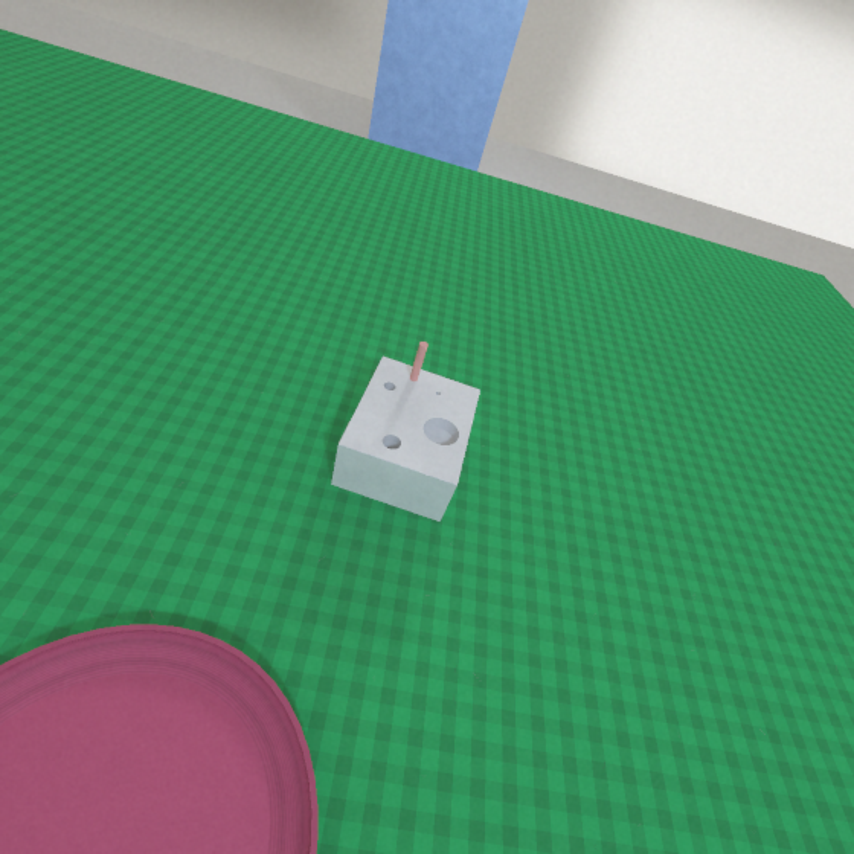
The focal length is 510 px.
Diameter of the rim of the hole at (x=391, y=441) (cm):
1.4
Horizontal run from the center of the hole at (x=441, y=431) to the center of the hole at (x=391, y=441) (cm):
4.3
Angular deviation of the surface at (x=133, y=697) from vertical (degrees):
90
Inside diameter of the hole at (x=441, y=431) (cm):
2.9
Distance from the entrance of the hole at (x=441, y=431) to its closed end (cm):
1.2
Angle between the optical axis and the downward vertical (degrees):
45
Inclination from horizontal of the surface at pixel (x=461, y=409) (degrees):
0
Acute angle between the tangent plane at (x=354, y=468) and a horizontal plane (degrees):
90
